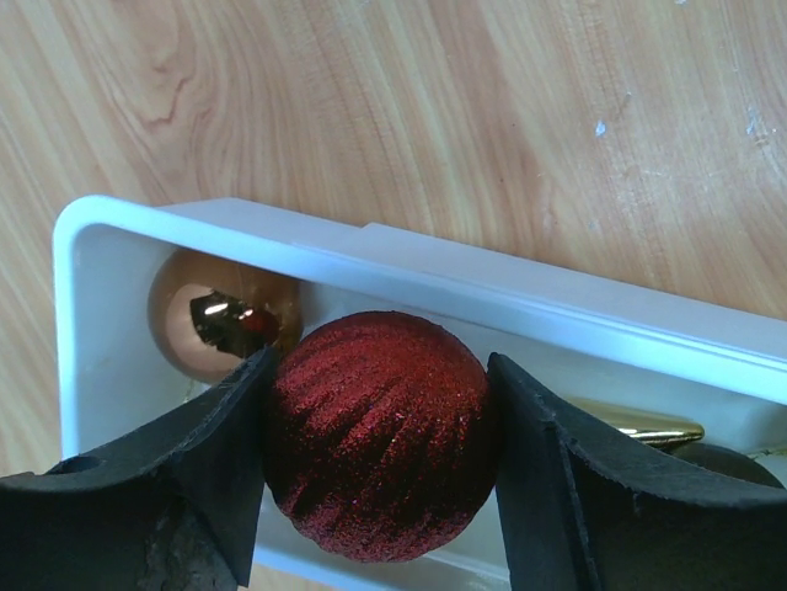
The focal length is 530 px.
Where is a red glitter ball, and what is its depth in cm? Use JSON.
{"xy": [384, 418], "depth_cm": 10.4}
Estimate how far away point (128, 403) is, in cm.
16.6
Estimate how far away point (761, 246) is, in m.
0.157
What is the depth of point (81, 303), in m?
0.140
